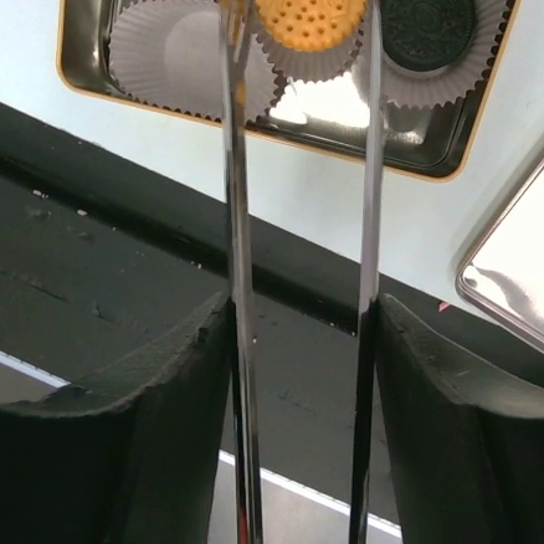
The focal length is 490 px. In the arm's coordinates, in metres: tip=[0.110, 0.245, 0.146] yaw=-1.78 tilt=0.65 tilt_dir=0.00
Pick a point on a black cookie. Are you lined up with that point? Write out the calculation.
Black cookie: at (426, 0)
Going straight down, the gripper lands at: (342, 220)
Offset right in the picture ≈ 0.040 m
Offset up in the picture ≈ 0.108 m
Picture right, in the arm's axes = (cos(yaw), sin(yaw)) = (cos(-1.78), sin(-1.78)) = (-0.208, -0.978)
Picture up, in the arm's axes = (-sin(yaw), cos(yaw)) = (0.978, -0.208)
Move = offset right × picture right + offset up × picture up = 0.040 × (-0.208, -0.978) + 0.108 × (0.978, -0.208) = (0.097, -0.062) m
New position = tip + move = (0.110, 0.245) + (0.097, -0.062) = (0.207, 0.183) m
Length of the move = √(0.097² + (-0.062)²) = 0.115 m
Lined up (within 0.02 m)? 0.115 ≥ 0.02, so no
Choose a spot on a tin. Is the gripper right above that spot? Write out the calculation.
Tin: at (451, 170)
Going straight down, the gripper lands at: (342, 220)
Offset right in the picture ≈ 0.051 m
Offset up in the picture ≈ 0.032 m
Picture right, in the arm's axes = (cos(yaw), sin(yaw)) = (cos(-1.78), sin(-1.78)) = (-0.208, -0.978)
Picture up, in the arm's axes = (-sin(yaw), cos(yaw)) = (0.978, -0.208)
Move = offset right × picture right + offset up × picture up = 0.051 × (-0.208, -0.978) + 0.032 × (0.978, -0.208) = (0.021, -0.057) m
New position = tip + move = (0.110, 0.245) + (0.021, -0.057) = (0.131, 0.188) m
Length of the move = √(0.021² + (-0.057)²) = 0.061 m
Lined up (within 0.02 m)? 0.061 ≥ 0.02, so no
